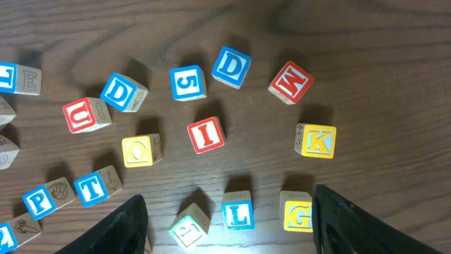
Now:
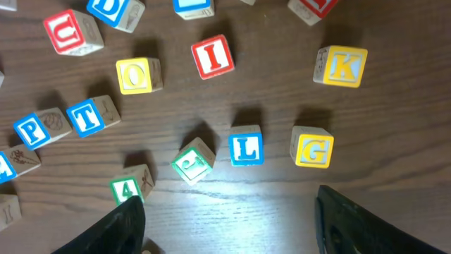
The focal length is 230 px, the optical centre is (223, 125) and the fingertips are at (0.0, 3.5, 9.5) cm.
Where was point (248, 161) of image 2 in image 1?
[241, 227]
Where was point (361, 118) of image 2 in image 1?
[340, 181]
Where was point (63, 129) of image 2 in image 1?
[67, 198]
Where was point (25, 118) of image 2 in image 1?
[35, 190]
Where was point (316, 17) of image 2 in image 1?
[290, 101]
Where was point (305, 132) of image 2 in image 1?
[291, 198]
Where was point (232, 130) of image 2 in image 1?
[225, 196]
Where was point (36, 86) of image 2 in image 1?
[48, 158]
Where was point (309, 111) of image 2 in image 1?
[293, 176]
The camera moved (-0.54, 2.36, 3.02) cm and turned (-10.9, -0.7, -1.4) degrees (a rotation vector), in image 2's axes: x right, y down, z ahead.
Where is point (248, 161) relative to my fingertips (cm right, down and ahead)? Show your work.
Same point in image 1: (241, 227)
Lens distortion: small
Without the rotation = (241, 227) rotated by (10.9, 0.7, 1.4) degrees = (241, 179)
Shift in y = 179 - 161 = 18 px
Pixels from centre = 179 - 125 = 54 px
Depth = (focal length * move down - pixels from centre * move ahead) / shift = (230 * 2.36 - 54 * 3.02) / 18 = (542.8 - 163.08) / 18 = 379.72 / 18 = 21.1 cm
Right of the camera = (x - centre x) * depth / focal length = (248 - 223) * 21.1 / 230 = 2.3 cm
Down from the camera = (y - centre y) * depth / focal length = (161 - 125) * 21.1 / 230 = 3.3 cm
Offset = (right, down, depth) - fingertips = (2.3, 3.3, 21.1) - (0.0, 3.5, 9.5) = (2.3, -0.2, 11.6) cm
Is that point where the fingertips would close? no
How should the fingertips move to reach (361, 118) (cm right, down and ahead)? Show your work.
Same point in image 1: (340, 181)
Lens distortion: small
Without the rotation = (340, 181) rotated by (10.9, 0.7, 1.4) degrees = (339, 139)
Shift in x = 339 - 361 = -22 px
Pixels from centre = 339 - 223 = 116 px
Depth = (focal length * move right - pixels from centre * move ahead) / shift = (230 * (-0.54) - 116 * 3.02) / (-22) = (-124.2 - 350.32) / (-22) = -474.52 / (-22) = 21.6 cm
Right of the camera = (x - centre x) * depth / focal length = (361 - 223) * 21.6 / 230 = 13.0 cm
Down from the camera = (y - centre y) * depth / focal length = (118 - 125) * 21.6 / 230 = -0.7 cm
Offset = (right, down, depth) - fingertips = (13.0, -0.7, 21.6) - (0.0, 3.5, 9.5) = (13.0, -4.2, 12.1) cm
Is that point where the fingertips would close? no
